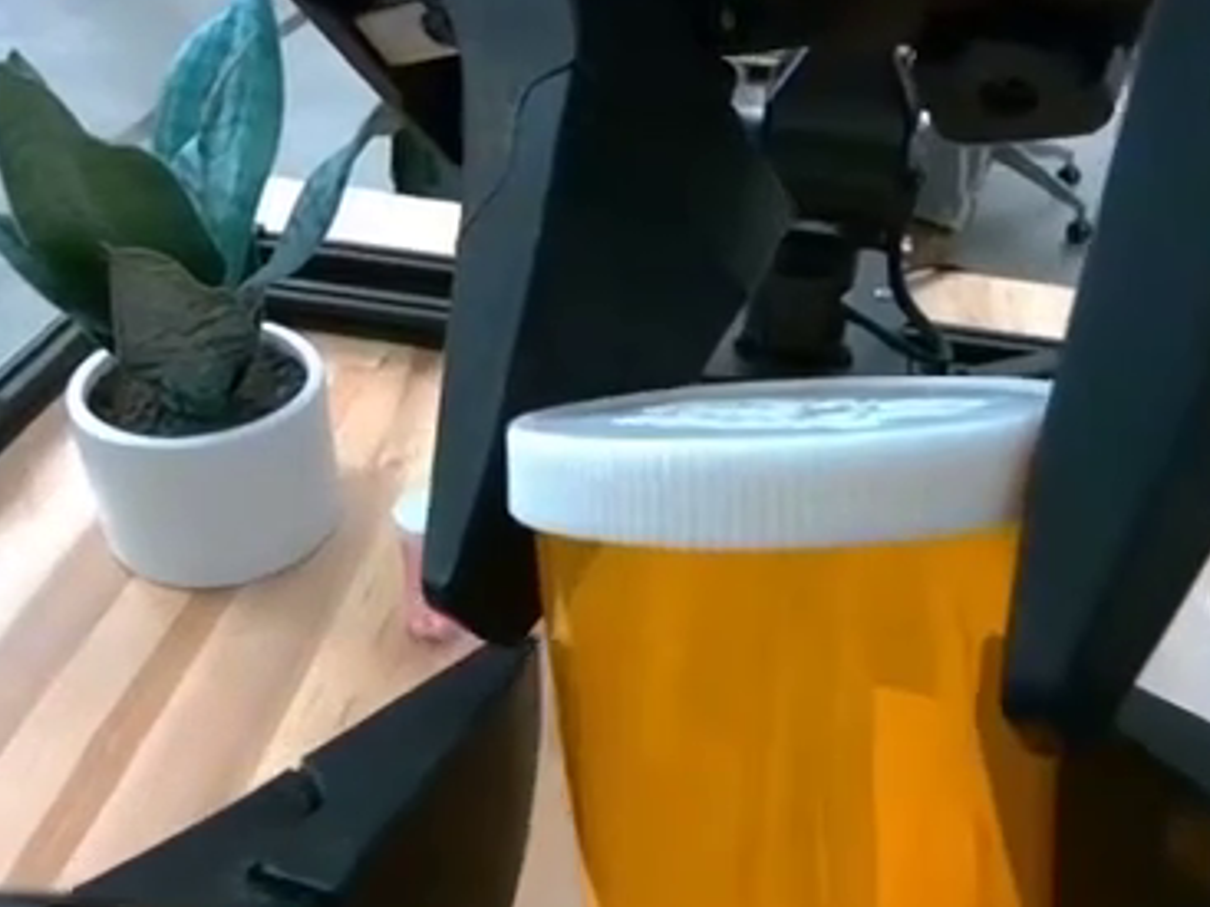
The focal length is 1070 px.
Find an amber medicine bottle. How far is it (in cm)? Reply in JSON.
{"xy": [776, 763], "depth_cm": 7.7}
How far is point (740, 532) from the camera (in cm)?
7.1
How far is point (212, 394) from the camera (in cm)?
41.3
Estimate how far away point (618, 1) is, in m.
0.110
